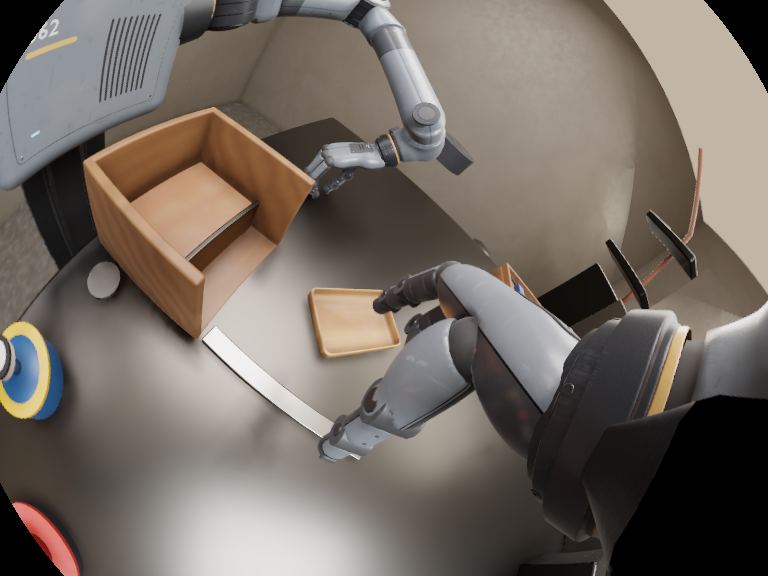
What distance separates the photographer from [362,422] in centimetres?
10.6

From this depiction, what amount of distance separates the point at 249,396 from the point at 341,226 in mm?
347

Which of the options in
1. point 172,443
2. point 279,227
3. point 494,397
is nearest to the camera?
point 494,397

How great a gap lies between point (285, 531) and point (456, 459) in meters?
0.311

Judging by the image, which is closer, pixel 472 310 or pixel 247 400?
pixel 472 310

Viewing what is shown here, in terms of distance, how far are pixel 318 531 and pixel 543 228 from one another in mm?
2457

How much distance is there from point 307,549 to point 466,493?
300 millimetres

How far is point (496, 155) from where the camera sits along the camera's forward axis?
1.708m

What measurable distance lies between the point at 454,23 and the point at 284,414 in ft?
7.387

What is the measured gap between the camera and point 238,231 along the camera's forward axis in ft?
1.012

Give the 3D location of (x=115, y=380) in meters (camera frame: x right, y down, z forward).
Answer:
(-0.277, 0.096, 0.151)

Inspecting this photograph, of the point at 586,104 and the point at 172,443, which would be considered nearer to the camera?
the point at 172,443

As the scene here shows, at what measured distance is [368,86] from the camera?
158.4 cm

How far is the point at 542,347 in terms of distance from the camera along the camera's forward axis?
58mm

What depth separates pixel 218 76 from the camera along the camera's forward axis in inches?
50.87

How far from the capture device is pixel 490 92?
1.393 meters

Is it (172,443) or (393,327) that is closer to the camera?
(172,443)

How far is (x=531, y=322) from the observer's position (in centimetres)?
6.7

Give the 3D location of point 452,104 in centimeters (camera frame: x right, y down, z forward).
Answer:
(50.7, -135.8, 154.1)

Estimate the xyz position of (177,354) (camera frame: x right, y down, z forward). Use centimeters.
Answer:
(-22.7, 7.3, 21.5)

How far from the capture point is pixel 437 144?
38.5cm

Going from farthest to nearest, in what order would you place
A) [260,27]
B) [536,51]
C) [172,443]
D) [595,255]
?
[595,255]
[260,27]
[536,51]
[172,443]

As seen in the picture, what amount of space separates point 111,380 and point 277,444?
20.2 centimetres
